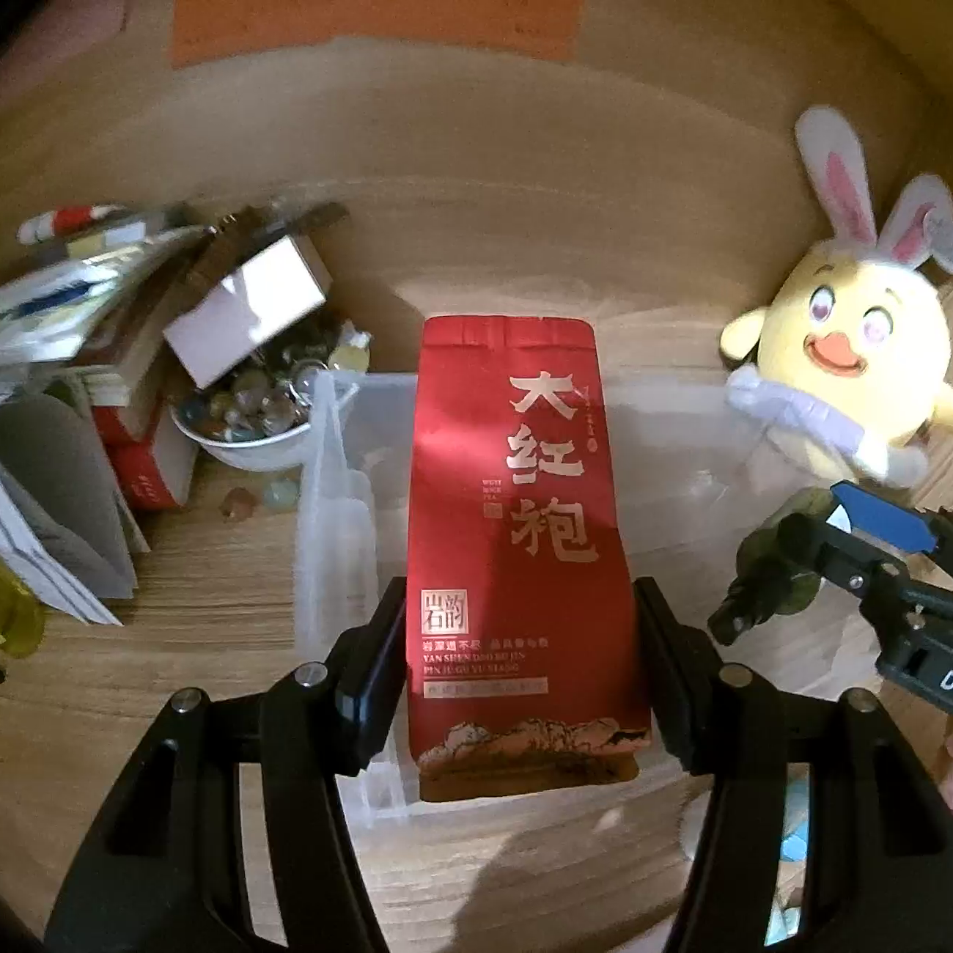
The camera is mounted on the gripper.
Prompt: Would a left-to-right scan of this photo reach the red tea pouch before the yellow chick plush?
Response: yes

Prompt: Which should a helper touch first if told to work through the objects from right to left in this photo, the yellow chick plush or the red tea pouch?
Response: the yellow chick plush

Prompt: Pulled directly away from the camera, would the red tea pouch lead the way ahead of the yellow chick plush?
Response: no

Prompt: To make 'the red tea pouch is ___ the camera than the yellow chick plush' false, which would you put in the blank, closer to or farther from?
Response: farther from

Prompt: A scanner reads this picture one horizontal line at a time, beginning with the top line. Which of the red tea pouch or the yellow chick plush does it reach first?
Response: the yellow chick plush

